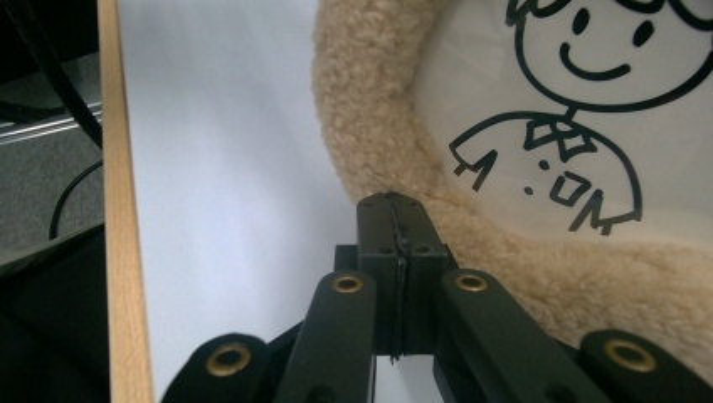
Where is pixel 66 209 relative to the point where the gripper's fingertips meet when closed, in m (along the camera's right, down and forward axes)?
(-0.767, 0.009, 0.838)

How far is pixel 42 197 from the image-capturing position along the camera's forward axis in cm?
96.8

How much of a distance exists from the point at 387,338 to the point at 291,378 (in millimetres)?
37

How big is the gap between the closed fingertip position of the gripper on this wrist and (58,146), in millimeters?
1283

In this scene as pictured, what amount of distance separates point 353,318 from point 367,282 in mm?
11

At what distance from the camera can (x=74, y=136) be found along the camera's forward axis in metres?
1.06

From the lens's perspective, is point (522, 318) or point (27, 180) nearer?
point (522, 318)

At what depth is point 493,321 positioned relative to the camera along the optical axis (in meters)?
0.06

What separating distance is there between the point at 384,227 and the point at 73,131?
130.7 cm

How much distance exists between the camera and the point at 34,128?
3.494 ft

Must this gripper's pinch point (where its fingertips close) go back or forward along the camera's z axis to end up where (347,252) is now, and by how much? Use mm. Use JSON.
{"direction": "back", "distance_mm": 21}

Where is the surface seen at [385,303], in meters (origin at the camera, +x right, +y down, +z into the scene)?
(0.007, 0.023, 0.082)

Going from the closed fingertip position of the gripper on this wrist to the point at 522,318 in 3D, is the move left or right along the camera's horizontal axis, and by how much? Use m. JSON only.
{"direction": "right", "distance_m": 0.020}

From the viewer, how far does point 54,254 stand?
0.24 meters

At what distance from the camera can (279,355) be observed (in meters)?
0.06

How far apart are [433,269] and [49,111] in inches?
55.40

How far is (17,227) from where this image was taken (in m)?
0.93

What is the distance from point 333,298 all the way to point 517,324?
0.03 metres

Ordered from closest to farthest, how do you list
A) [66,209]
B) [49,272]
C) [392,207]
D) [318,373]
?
1. [318,373]
2. [392,207]
3. [49,272]
4. [66,209]

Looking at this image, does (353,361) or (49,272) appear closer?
(353,361)

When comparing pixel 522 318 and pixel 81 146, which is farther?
pixel 81 146

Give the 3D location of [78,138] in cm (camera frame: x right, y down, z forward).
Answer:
(-81.0, -18.8, 105.9)

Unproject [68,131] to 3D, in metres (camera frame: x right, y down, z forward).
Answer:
(-0.848, -0.210, 1.070)

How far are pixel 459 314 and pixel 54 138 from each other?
1.35 meters

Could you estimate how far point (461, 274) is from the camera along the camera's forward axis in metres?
0.08

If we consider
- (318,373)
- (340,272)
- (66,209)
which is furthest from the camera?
(66,209)

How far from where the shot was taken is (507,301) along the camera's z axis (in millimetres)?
67
